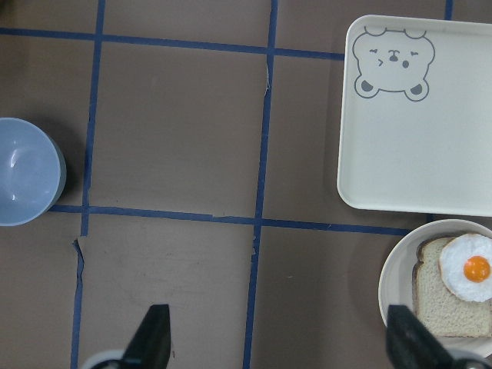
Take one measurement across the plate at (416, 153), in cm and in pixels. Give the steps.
Physical size ≈ 26.7 cm
Edges: (413, 212), (425, 19)
Size in the image = √((425 − 413)² + (212 − 19)²) = 193 px
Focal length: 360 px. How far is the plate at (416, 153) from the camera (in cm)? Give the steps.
Distance from the camera = focal length × physical size ÷ size in the image = 360 × 26.7 ÷ 193 = 49.8 cm
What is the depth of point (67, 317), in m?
0.49
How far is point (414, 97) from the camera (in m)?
0.49
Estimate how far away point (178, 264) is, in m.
0.49
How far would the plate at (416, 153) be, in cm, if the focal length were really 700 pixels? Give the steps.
Distance from the camera = focal length × physical size ÷ size in the image = 700 × 26.7 ÷ 193 = 96.8 cm
